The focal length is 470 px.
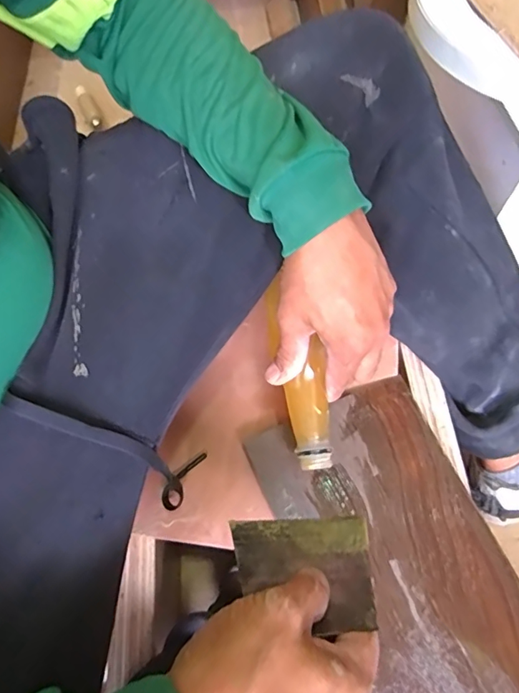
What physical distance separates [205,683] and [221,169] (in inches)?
12.54

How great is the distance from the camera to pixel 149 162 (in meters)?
0.390

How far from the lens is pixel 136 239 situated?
0.356 meters

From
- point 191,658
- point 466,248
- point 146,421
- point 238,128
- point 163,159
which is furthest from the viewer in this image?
point 466,248

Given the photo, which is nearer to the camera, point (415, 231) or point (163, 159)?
point (163, 159)

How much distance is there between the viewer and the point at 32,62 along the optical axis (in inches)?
36.48

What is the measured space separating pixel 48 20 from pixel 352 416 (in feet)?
1.278

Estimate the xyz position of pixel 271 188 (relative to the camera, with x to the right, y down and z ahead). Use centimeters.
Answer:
(0.8, -10.7, 32.1)

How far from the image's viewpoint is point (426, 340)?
467 mm

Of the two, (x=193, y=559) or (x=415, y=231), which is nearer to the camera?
(x=415, y=231)

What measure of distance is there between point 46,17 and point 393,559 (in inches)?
18.92

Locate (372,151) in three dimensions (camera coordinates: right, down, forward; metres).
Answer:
(0.100, -0.173, 0.419)

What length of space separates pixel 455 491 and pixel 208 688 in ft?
0.990

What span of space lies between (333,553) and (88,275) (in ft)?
0.853

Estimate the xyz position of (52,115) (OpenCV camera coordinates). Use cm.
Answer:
(-17.2, -19.2, 39.3)

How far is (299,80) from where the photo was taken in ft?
1.307

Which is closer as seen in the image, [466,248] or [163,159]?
[163,159]

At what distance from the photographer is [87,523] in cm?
26.6

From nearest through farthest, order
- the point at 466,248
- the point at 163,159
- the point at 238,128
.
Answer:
the point at 238,128 → the point at 163,159 → the point at 466,248

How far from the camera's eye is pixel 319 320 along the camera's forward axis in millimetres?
347

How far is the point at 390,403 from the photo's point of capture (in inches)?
18.12

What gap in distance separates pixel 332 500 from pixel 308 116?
0.312 m

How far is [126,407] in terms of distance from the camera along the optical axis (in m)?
0.297
